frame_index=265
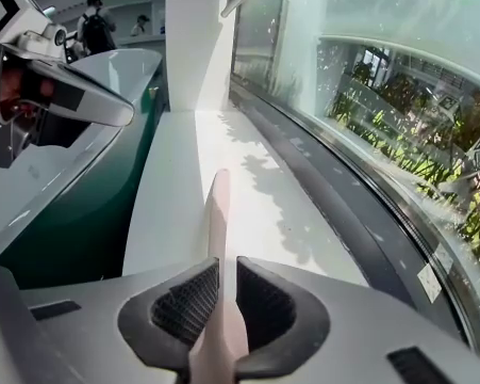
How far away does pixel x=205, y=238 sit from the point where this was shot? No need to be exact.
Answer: About 0.19 m
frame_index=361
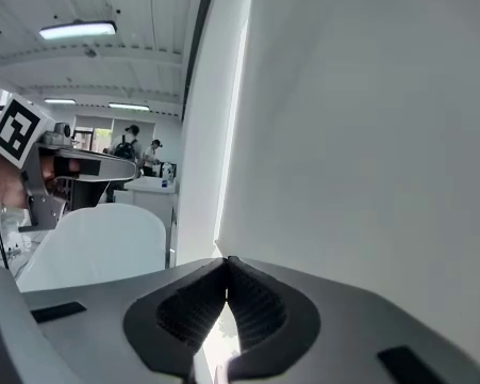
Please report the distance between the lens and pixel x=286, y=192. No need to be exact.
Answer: About 0.32 m
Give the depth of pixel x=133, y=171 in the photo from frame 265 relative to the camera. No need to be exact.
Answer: About 0.25 m
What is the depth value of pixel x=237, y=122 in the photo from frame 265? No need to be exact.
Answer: About 0.46 m
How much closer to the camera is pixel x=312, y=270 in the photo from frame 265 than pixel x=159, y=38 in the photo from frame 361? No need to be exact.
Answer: 1.85 m
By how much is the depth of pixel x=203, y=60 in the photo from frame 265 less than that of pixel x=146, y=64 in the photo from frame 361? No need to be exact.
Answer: 2.39 m
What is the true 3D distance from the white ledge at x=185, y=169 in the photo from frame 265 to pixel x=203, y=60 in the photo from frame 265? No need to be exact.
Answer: About 0.39 m
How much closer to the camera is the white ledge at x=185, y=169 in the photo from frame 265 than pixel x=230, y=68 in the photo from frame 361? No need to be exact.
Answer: 0.39 m
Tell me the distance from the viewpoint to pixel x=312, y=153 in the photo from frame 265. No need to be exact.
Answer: About 0.27 m
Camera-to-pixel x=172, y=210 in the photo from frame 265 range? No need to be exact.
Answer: About 0.21 m
